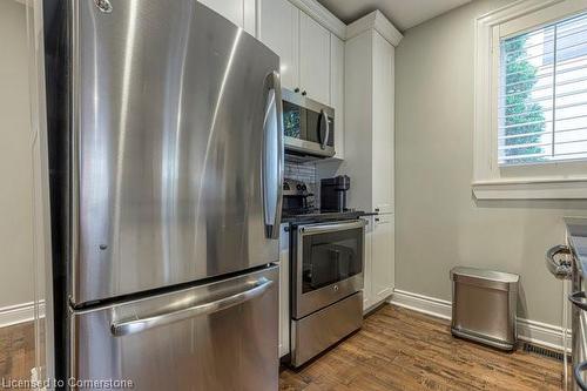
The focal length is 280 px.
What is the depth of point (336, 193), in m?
2.266
